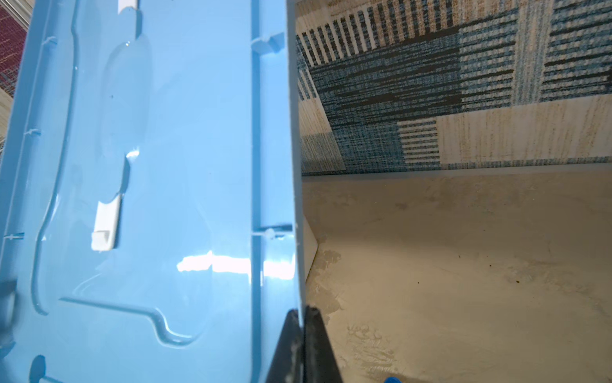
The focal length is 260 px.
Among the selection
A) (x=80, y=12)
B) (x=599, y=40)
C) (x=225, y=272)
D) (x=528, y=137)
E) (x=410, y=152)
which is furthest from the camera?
(x=410, y=152)

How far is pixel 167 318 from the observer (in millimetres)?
125

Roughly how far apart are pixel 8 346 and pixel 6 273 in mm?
43

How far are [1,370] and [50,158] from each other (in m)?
0.124

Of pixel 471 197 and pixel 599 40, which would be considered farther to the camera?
pixel 471 197

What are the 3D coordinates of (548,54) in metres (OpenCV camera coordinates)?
(0.337, -0.178, 0.362)

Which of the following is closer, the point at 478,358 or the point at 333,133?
the point at 478,358

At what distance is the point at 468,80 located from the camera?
16.59 inches

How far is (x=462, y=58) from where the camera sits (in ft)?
1.316

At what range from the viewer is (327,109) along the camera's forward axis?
554 mm

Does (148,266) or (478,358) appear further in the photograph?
(478,358)

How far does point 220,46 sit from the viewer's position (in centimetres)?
13.0

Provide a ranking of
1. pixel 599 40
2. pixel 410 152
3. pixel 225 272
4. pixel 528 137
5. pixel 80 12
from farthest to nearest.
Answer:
pixel 410 152 → pixel 528 137 → pixel 599 40 → pixel 80 12 → pixel 225 272

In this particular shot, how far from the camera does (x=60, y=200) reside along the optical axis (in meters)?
0.171

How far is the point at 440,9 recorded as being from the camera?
0.365 meters

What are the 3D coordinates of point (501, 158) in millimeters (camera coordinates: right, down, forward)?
(364, -58, 494)

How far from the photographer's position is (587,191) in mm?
403

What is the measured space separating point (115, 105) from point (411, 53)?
0.420m

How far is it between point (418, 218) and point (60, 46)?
0.509 m

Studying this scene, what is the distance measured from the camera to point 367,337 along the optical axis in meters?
0.401

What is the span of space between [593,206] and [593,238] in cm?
5.3

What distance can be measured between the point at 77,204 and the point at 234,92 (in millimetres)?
126

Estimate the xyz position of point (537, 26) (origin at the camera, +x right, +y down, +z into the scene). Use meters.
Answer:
(0.307, -0.205, 0.343)
